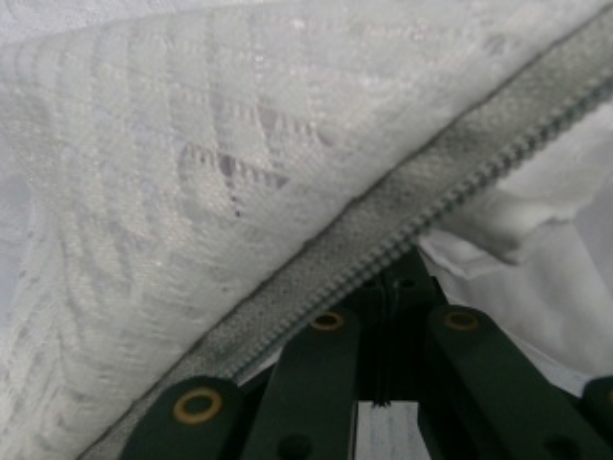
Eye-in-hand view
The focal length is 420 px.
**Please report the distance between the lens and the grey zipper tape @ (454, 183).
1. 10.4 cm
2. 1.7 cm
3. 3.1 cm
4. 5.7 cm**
4. 5.7 cm

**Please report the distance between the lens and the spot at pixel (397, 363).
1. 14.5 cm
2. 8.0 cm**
2. 8.0 cm

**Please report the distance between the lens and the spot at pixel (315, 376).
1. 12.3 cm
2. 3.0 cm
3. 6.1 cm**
3. 6.1 cm

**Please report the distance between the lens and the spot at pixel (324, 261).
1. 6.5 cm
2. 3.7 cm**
1. 6.5 cm

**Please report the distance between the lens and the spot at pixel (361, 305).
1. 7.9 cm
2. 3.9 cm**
1. 7.9 cm

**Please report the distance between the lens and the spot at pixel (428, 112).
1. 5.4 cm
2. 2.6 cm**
1. 5.4 cm

